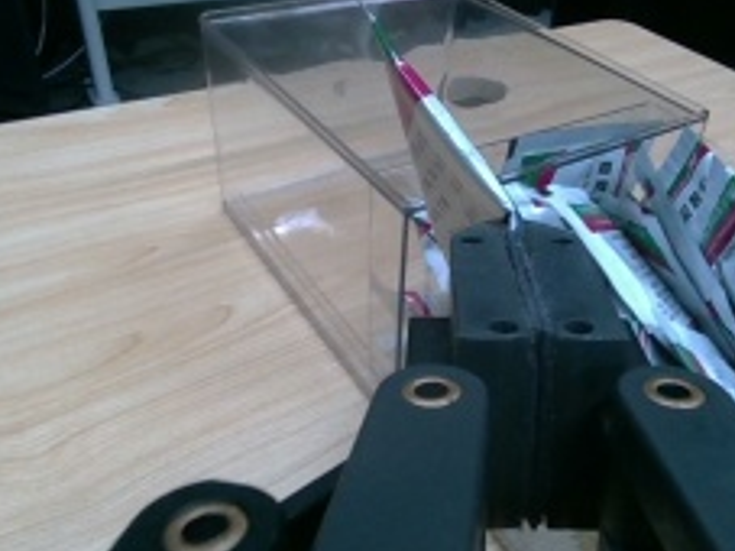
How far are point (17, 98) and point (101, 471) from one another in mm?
1480

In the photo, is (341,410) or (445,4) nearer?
(341,410)

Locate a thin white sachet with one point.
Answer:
(445, 157)

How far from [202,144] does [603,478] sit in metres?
0.42

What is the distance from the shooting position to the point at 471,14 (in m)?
0.39

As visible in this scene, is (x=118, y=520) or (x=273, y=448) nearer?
(x=118, y=520)

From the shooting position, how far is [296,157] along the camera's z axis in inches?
11.39

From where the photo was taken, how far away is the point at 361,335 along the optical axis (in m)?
0.29

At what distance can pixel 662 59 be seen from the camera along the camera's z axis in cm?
61.0

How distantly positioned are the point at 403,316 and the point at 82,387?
0.15 metres

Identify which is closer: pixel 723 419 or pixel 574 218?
pixel 723 419

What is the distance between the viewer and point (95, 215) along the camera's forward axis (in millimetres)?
403

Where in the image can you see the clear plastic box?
(305, 199)

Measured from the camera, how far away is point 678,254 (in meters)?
0.25

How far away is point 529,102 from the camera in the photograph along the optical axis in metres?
0.37

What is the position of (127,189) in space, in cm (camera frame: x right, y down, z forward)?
(-13.7, -5.0, 42.2)

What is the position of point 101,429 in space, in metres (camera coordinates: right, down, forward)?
(-0.104, 0.061, 0.293)

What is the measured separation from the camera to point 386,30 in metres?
0.39

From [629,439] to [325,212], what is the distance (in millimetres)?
221
